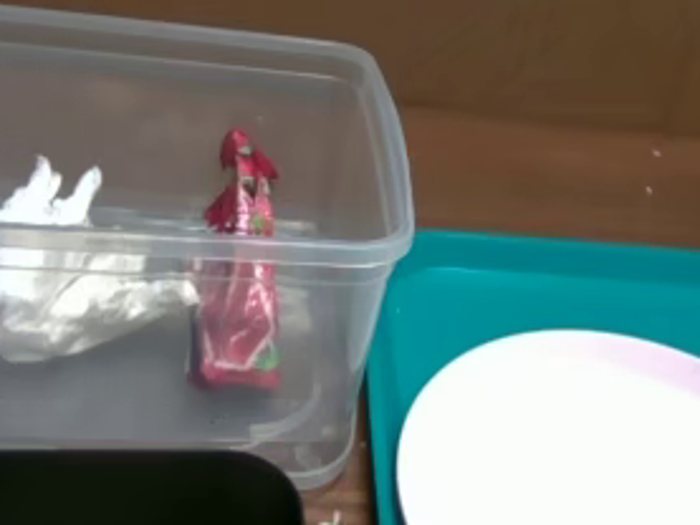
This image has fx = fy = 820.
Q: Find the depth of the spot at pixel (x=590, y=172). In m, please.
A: 0.563m.
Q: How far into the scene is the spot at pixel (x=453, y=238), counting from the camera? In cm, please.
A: 43.2cm.
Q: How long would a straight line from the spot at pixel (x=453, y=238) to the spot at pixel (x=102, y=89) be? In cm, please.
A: 18.7cm.
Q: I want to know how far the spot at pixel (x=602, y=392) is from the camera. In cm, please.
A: 34.5cm.
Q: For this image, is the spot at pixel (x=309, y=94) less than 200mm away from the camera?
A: Nope.
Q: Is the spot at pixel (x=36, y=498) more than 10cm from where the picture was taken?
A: Yep.
